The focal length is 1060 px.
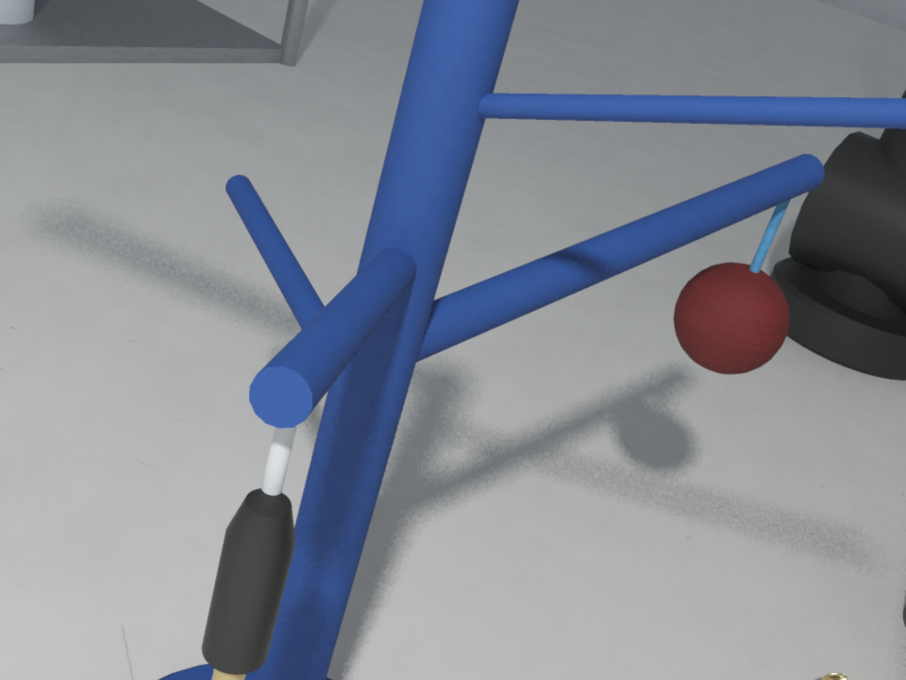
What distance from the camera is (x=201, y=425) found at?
49.9 centimetres

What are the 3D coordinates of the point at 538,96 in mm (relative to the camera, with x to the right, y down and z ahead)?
(17, -48, 210)

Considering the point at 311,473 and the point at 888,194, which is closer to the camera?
the point at 311,473

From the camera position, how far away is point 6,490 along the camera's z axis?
0.425 meters

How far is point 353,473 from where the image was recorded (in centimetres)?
25.4

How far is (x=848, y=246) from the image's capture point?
0.762 metres

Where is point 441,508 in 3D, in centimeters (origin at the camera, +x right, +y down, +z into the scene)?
(-0.5, 7.8, 49.2)

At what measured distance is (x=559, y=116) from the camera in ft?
0.686

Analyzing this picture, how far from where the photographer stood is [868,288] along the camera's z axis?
0.771m

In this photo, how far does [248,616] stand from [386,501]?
31.7 centimetres

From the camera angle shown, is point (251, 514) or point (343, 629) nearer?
point (251, 514)

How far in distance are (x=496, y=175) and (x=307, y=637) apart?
71.3 cm

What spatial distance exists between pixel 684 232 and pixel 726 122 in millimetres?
116

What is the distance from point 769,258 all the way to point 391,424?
76.3 cm

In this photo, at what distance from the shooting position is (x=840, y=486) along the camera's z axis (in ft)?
2.005

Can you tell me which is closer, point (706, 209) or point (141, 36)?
point (706, 209)

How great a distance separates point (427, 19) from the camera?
20.9 cm
